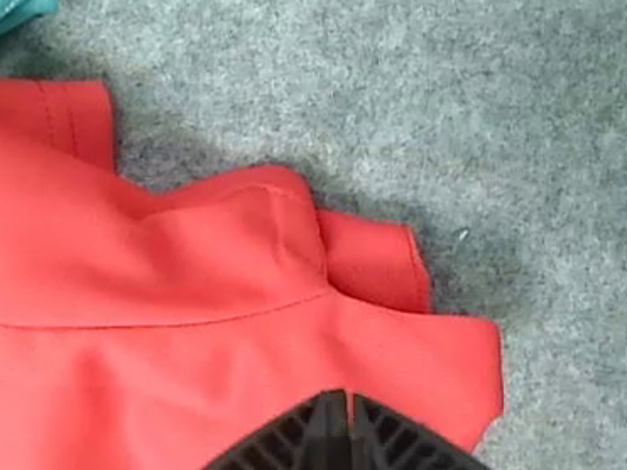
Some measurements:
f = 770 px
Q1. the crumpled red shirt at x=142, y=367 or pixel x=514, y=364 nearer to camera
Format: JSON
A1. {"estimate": "crumpled red shirt at x=142, y=367"}

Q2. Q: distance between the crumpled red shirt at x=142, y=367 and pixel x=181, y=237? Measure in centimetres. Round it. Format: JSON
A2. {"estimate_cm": 3}

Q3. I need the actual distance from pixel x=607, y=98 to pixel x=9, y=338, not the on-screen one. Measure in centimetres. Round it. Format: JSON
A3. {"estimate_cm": 15}

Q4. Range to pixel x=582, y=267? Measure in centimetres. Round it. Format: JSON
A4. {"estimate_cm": 20}

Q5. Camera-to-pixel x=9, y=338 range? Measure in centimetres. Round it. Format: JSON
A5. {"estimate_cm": 17}

